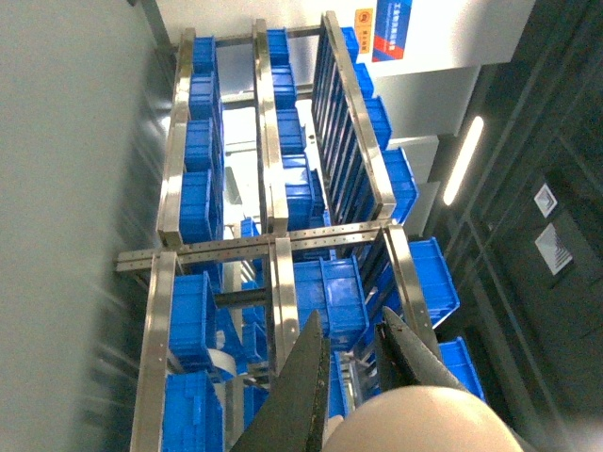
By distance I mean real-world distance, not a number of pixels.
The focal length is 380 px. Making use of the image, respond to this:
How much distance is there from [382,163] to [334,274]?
67.2 cm

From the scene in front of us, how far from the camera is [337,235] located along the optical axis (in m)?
1.953

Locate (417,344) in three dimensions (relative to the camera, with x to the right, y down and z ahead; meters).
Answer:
(0.025, 0.026, 0.090)

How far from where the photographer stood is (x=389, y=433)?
0.076m

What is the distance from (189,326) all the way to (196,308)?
0.084 metres

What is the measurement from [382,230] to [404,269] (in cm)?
25.9

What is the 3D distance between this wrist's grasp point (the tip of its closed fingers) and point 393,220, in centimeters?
184.4

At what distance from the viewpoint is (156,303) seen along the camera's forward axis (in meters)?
1.658

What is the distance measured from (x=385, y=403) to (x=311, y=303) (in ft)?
5.409

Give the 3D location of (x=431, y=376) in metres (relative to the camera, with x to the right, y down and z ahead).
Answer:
(0.022, 0.027, 0.071)

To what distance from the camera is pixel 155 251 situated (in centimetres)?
179.5

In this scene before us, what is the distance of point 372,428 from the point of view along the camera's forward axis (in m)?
0.063

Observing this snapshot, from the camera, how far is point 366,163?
2044 millimetres

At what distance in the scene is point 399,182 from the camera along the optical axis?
6.604 feet

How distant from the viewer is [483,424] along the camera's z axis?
6.0cm

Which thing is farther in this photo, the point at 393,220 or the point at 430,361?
the point at 393,220

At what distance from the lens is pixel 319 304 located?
1693 mm

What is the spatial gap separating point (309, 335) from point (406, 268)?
66.96 inches

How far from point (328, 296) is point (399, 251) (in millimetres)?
394

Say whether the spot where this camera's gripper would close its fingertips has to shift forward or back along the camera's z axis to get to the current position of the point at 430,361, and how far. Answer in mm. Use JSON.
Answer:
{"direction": "back", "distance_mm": 22}

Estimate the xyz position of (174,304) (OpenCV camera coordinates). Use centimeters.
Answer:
(-61.2, 31.3, 168.3)
